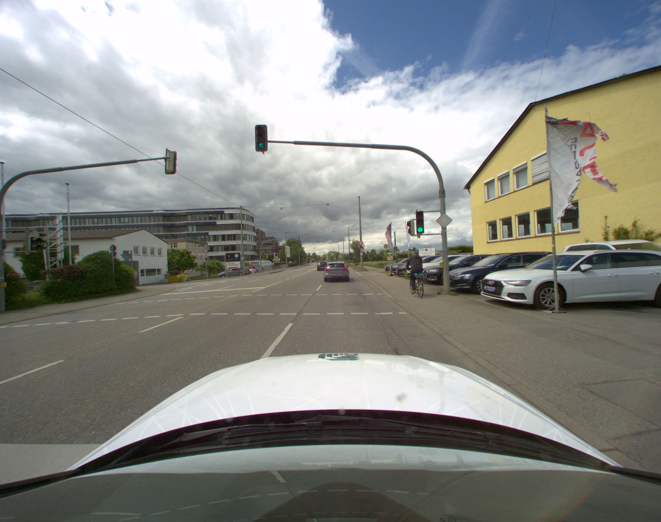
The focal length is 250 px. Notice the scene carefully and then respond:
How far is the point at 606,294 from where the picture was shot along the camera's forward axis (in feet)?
20.0

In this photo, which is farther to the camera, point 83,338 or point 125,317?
point 125,317

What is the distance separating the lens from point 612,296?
6101 millimetres

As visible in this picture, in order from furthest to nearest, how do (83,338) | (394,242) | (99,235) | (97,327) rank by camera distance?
1. (99,235)
2. (394,242)
3. (97,327)
4. (83,338)

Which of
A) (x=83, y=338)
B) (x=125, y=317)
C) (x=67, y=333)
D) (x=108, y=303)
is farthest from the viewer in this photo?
(x=108, y=303)

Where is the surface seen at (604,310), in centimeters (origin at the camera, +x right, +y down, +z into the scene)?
(658, 122, 604)

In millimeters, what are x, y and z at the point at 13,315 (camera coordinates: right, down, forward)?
(-12052, 2084, 9282)

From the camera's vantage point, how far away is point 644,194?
10552 millimetres

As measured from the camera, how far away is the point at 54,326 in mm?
7137

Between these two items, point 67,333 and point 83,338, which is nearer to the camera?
point 83,338

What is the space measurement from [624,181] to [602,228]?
85.7 inches

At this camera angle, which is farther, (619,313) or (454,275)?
(454,275)

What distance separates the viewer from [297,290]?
13.5 metres

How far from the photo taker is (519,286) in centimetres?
626

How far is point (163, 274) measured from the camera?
1668 inches

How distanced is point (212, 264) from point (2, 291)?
135ft

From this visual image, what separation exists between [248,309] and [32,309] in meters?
10.2

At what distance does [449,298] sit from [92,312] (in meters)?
13.3

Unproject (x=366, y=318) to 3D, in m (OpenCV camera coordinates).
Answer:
(0.82, 1.55, 6.51)

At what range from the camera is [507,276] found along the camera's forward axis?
6653 mm

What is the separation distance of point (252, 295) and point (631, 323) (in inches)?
461

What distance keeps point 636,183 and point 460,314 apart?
39.1 feet

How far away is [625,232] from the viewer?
36.5 ft
